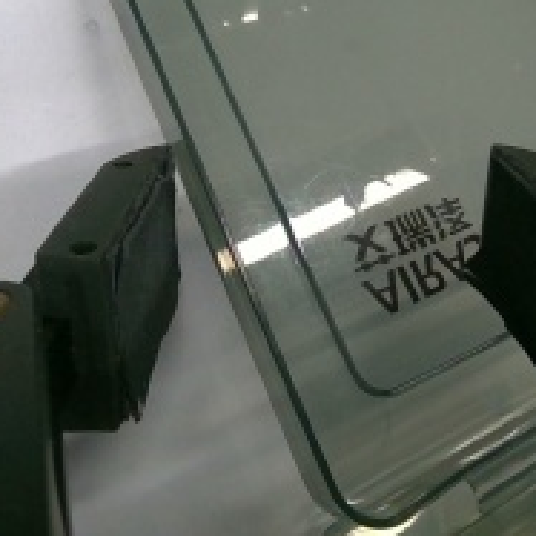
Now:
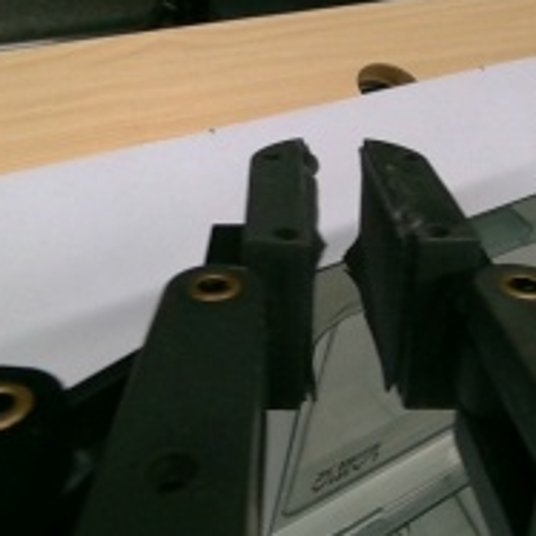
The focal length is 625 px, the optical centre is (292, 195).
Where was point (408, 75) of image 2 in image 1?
out of view
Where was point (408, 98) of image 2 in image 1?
out of view
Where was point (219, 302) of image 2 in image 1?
on the gripper
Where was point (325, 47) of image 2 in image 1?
out of view
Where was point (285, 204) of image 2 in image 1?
on the gripper
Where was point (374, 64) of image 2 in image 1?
out of view
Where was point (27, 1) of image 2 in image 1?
out of view
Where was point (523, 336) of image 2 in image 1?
on the gripper
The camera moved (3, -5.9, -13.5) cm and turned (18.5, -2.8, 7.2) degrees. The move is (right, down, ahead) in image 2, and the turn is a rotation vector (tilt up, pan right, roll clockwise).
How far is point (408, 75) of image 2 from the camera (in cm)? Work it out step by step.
In image 1: out of view, so can't triangulate
Estimated depth ≈ 44.5 cm
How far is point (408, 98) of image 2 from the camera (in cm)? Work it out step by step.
In image 1: out of view, so can't triangulate
Estimated depth ≈ 39.4 cm
